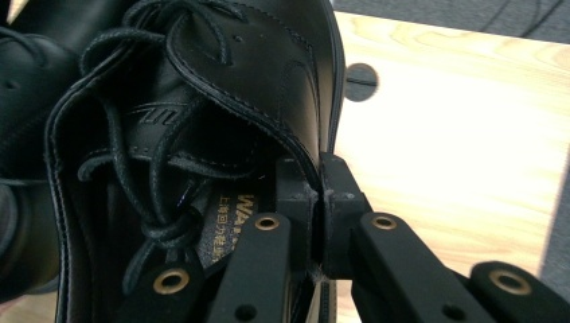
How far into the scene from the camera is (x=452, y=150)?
0.350 metres

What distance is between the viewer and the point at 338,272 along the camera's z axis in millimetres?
84

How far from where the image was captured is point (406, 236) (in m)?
0.069

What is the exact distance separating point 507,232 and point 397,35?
26.9 cm

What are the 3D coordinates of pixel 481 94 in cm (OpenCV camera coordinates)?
(23.4, -7.9, 34.4)

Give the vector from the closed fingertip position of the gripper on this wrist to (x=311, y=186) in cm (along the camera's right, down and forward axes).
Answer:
(-0.1, 0.1, -2.5)

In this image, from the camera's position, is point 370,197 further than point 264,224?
Yes

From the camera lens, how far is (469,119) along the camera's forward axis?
34.6 centimetres

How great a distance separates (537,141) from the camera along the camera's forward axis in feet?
1.095

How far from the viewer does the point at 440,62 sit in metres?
0.351

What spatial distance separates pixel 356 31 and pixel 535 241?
1.069 feet

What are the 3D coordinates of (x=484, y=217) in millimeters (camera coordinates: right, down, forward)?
(237, 67, 344)

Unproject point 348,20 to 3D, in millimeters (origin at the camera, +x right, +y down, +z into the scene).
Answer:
(82, -178, 370)

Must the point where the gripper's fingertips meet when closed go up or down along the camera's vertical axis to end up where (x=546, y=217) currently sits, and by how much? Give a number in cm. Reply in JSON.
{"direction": "down", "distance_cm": 5.8}

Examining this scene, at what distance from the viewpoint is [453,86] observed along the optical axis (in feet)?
1.146

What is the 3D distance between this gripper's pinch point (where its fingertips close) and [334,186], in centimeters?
2.6

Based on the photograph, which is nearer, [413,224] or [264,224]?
[264,224]

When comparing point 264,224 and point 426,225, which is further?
point 426,225

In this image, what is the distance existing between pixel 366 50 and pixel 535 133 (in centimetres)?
21.8

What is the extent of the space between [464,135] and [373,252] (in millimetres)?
347

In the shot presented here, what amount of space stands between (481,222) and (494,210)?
0.77 inches

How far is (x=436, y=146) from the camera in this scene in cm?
35.3

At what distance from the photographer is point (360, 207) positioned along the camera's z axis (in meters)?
0.082

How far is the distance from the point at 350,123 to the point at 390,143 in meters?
0.056

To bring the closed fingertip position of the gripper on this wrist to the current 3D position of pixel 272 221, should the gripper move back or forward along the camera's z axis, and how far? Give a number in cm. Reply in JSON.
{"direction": "back", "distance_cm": 3.8}
